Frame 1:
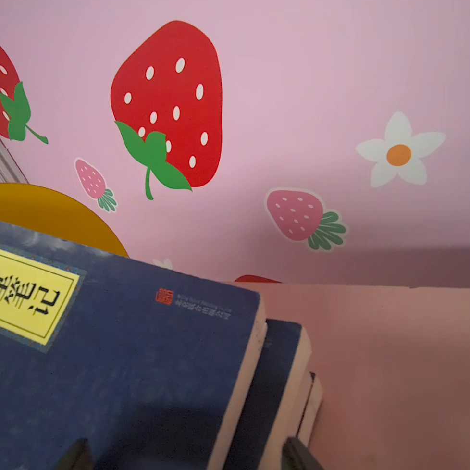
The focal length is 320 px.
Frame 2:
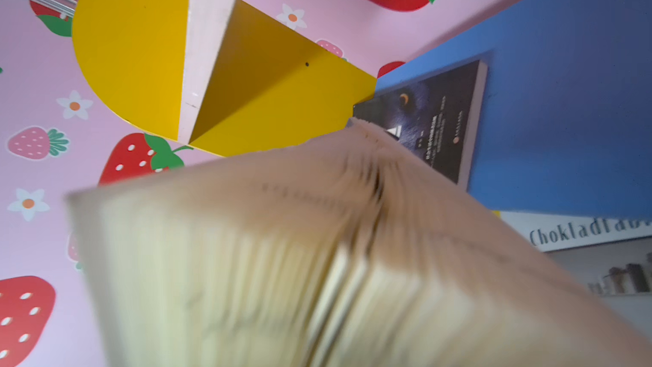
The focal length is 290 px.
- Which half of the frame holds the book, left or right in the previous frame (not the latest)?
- left
